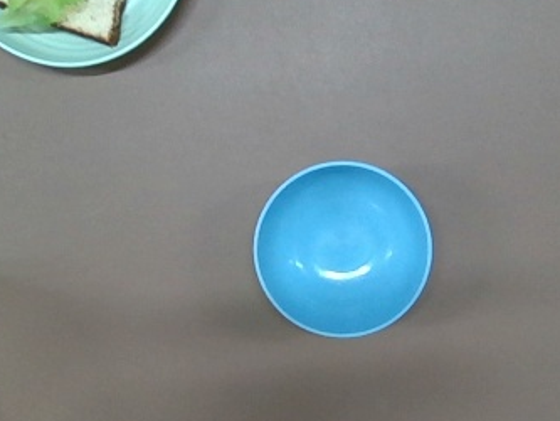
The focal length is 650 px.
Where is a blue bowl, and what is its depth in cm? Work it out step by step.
Pixel: (342, 233)
Edges: (254, 250), (431, 250)
Size in the image = 431 - 254 = 177 px
True size ≈ 13.5 cm
Depth = focal length × true size / size in the image = 650 × 13.5 / 177 = 49.6 cm
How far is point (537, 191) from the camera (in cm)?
53.2
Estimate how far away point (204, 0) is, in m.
0.51
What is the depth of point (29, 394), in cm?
58.3
